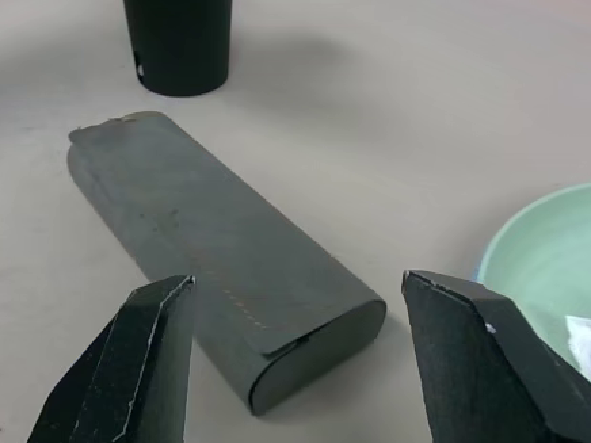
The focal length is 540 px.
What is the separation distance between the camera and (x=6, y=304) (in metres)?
0.186

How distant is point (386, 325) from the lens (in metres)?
0.196

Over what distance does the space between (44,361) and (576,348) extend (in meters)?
0.176

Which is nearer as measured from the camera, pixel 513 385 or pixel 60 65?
pixel 513 385

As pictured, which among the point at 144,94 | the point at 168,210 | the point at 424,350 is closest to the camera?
the point at 424,350

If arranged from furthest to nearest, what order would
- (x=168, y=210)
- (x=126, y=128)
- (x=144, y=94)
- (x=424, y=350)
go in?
1. (x=144, y=94)
2. (x=126, y=128)
3. (x=168, y=210)
4. (x=424, y=350)

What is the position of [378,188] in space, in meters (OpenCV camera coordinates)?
(0.038, -0.015, 0.255)

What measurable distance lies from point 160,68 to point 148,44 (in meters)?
0.015

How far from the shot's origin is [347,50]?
373 millimetres

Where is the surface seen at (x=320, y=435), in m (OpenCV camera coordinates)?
(0.007, 0.065, 0.161)

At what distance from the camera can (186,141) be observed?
0.232 m

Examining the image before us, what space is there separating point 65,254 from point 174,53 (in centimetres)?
13.6

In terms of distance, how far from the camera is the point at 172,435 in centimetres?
7.9

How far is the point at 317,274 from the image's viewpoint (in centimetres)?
17.6

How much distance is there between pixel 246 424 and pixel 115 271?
8.3 cm

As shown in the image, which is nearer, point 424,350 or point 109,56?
point 424,350

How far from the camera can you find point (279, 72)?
1.122ft

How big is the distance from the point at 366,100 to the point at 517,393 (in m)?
0.271

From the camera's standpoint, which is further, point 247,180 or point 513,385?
point 247,180

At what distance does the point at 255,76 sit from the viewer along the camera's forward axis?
33.6cm

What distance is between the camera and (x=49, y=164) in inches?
9.88

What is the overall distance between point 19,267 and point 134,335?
0.154 m

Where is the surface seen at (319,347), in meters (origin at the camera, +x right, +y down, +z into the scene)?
(0.007, 0.039, 0.164)
